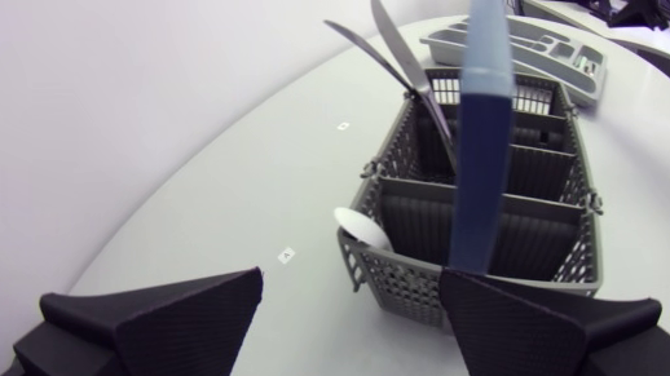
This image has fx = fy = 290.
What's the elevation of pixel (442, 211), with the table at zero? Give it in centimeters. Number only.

8.5

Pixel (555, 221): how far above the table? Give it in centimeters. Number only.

9.5

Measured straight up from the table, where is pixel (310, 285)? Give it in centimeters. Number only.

0.0

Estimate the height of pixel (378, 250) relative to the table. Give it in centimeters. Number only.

11.1

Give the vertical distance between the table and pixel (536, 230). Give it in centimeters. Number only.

9.0

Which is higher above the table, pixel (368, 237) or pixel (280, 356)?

pixel (368, 237)

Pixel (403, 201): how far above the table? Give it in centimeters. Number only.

8.9

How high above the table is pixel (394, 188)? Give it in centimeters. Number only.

9.8

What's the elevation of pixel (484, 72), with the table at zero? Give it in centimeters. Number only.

20.9

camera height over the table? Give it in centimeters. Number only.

24.7

